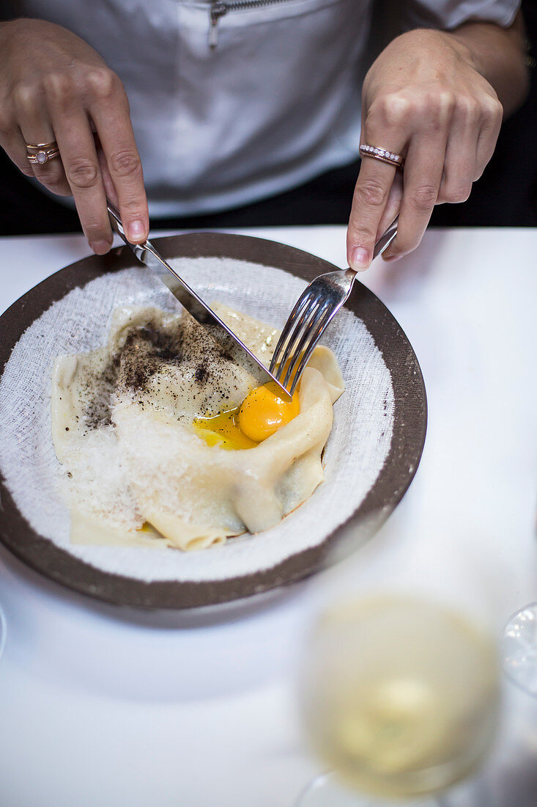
From the image, the width of the metal fork is estimated at 0.02 m.
The overall length of the raw egg yolk at (249, 419) works out to 0.06 m.
The physical width of the white wine in glass at (398, 695) comes out to 0.07 m.
The span of the pale pasta dough from edge to edge is 0.15 m.
